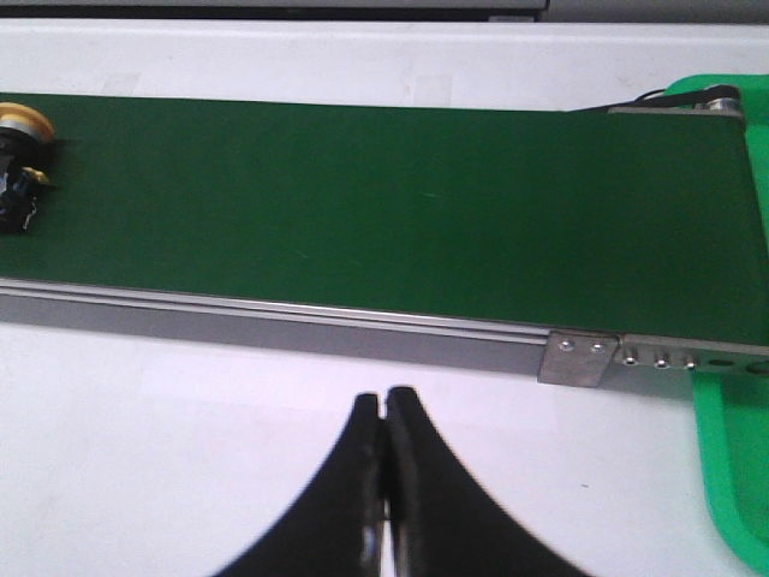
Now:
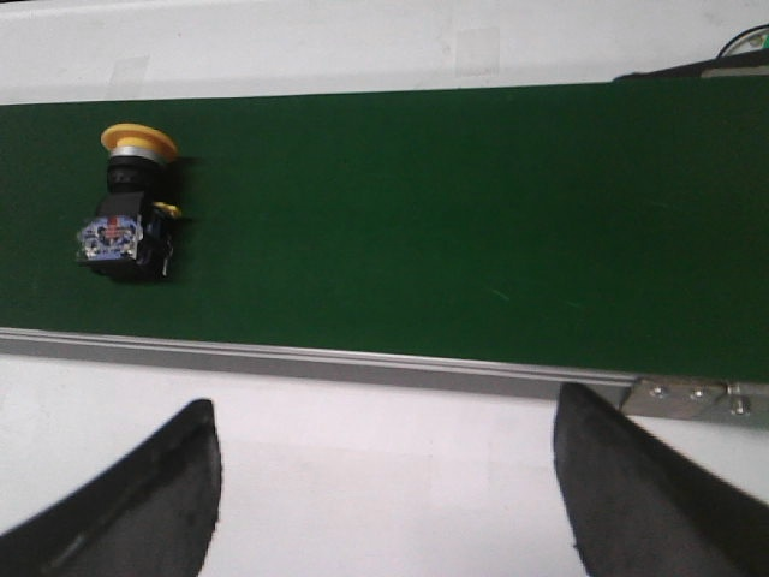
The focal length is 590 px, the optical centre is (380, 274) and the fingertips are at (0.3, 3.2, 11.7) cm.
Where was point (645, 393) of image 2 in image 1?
[556, 349]
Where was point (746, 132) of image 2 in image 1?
[641, 154]
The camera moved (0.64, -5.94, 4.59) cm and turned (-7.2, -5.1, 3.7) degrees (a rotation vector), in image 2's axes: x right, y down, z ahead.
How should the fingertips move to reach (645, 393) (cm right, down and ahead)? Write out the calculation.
Match in image 1: (556, 349)
Lens distortion: small
Corrected for the turn = (556, 349) rotated by (7.2, 5.1, -3.7) degrees = (616, 262)
Disparity in y = 262 - 393 = -131 px
Pixels from centre = 262 - 274 = -12 px
Depth = (focal length * move down - pixels from centre * move ahead) / disparity = (590 * (-5.94) - (-12) * 4.59) / (-131) = (-3504.6 - (-55.08)) / (-131) = -3449.52 / (-131) = 26.3 cm
Right of the camera: about 11.7 cm
Down from the camera: about 5.2 cm
Offset = (right, down, depth) - fingertips = (11.7, 5.2, 26.3) - (0.3, 3.2, 11.7) = (11.4, 2.0, 14.6) cm
Between the fingers? no
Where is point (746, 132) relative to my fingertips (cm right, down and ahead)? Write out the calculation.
Match in image 1: (641, 154)
Lens distortion: small
Corrected for the turn = (641, 154) rotated by (7.2, 5.1, -3.7) degrees = (706, 47)
Disparity in y = 47 - 132 = -85 px
Pixels from centre = 47 - 274 = -227 px
Depth = (focal length * move down - pixels from centre * move ahead) / disparity = (590 * (-5.94) - (-227) * 4.59) / (-85) = (-3504.6 - (-1041.93)) / (-85) = -2462.67 / (-85) = 29.0 cm
Right of the camera: about 17.8 cm
Down from the camera: about -6.9 cm
Offset = (right, down, depth) - fingertips = (17.8, -6.9, 29.0) - (0.3, 3.2, 11.7) = (17.5, -10.1, 17.3) cm
Between the fingers? no
